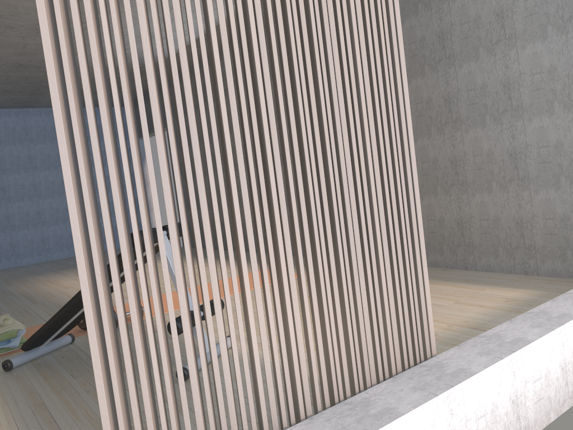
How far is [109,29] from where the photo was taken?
3.62ft

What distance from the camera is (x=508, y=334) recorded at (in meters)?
1.78

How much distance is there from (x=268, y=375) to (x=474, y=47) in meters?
3.28

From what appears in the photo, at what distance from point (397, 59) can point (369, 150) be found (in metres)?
0.34

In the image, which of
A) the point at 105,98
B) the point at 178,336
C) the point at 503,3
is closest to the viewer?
the point at 105,98

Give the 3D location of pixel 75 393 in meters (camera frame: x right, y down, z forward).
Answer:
(-1.03, 0.88, 2.44)

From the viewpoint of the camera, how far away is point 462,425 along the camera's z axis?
4.73ft

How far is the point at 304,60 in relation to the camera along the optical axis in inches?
55.8

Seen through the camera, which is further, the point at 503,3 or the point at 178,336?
the point at 503,3

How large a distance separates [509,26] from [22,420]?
12.3ft

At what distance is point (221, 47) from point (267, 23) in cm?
559

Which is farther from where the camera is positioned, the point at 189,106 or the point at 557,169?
the point at 557,169

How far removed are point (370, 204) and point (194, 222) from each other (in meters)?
0.61

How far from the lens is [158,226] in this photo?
1134 mm

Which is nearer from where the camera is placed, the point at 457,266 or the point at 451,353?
the point at 451,353

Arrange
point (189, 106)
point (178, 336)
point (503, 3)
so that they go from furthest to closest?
point (503, 3) > point (178, 336) > point (189, 106)

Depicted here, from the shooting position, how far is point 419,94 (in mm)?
4169

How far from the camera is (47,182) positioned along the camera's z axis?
9056mm

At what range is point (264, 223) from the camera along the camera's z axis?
133 cm

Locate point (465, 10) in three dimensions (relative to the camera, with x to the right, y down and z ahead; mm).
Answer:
(1347, -1532, 3728)

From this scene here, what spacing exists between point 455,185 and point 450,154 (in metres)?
0.25

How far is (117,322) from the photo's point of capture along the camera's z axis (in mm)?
3498

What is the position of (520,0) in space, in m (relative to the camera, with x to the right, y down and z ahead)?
(1.60, -1.47, 3.40)
